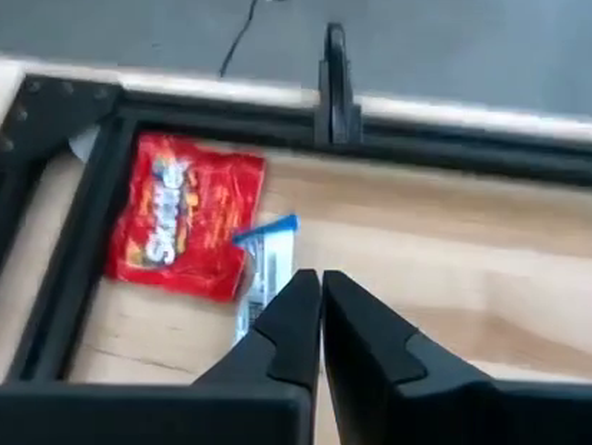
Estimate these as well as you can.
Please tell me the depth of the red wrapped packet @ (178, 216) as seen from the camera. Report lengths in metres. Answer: 0.242 metres
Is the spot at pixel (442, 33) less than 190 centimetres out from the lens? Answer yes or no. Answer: yes
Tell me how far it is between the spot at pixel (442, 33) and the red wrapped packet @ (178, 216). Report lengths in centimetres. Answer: 137.5 centimetres
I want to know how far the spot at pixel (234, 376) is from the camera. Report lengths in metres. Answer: 0.060 metres
